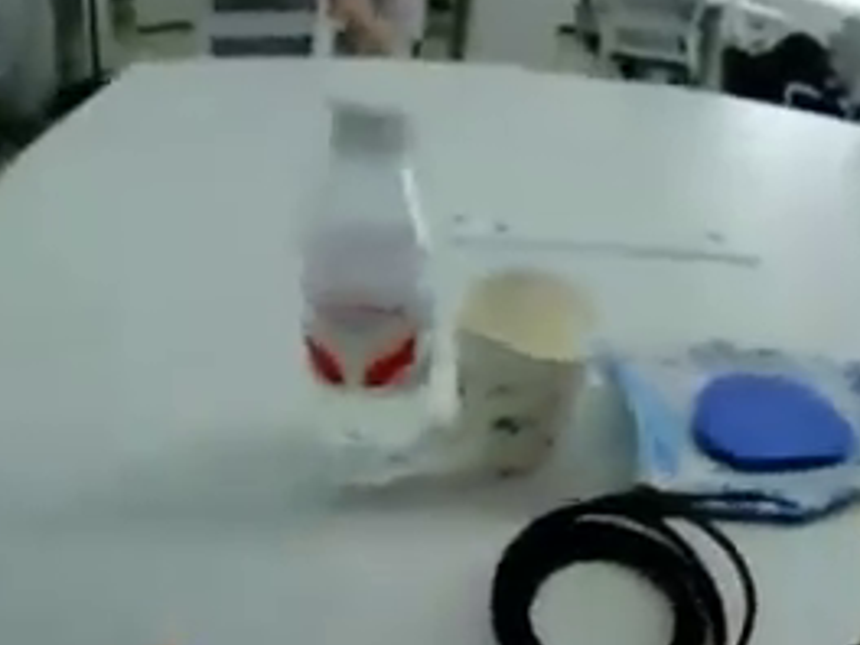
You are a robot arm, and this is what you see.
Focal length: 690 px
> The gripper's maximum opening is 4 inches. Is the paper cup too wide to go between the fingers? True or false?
false
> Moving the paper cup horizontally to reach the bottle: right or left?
left
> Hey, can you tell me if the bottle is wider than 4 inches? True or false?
false
